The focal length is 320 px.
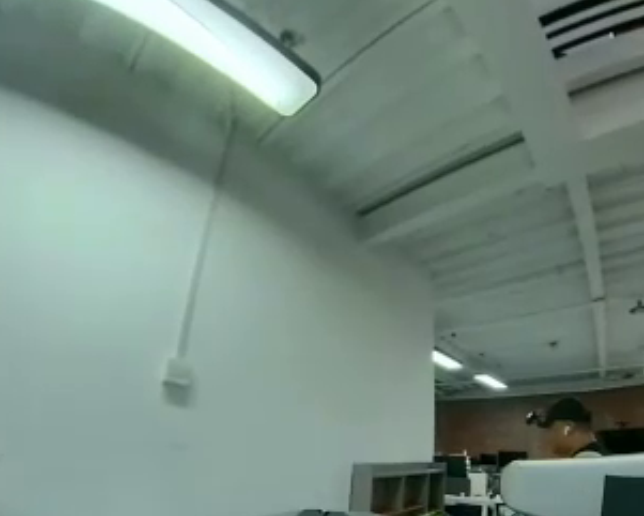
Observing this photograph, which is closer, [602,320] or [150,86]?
[150,86]

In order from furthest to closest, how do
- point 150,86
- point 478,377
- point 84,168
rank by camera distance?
point 478,377 → point 150,86 → point 84,168

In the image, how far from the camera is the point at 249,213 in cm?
149.8

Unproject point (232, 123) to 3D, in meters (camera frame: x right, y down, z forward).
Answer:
(-0.430, -0.676, 1.589)

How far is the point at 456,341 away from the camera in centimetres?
407.1

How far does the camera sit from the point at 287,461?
1.174 m

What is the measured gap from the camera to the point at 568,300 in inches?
104.57

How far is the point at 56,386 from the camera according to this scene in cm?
73.2

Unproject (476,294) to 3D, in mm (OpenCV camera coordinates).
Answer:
(1442, 289, 2874)

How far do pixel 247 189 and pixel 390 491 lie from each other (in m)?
1.747

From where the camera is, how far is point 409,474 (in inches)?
61.04

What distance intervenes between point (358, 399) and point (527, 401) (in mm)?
4927

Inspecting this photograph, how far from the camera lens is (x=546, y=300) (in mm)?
2757

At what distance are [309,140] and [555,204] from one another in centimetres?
150.0

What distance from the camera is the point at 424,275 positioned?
8.565ft

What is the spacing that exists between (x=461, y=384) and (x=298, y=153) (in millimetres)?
4783

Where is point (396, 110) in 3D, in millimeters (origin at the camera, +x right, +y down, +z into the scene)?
(336, -688, 1489)

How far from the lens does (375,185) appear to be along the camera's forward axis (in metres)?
1.918

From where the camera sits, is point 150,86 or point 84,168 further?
point 150,86

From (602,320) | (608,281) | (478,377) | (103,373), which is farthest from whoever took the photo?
(478,377)

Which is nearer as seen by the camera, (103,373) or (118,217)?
(103,373)

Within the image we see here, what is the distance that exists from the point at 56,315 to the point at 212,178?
2.781ft

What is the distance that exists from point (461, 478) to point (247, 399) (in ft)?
11.414
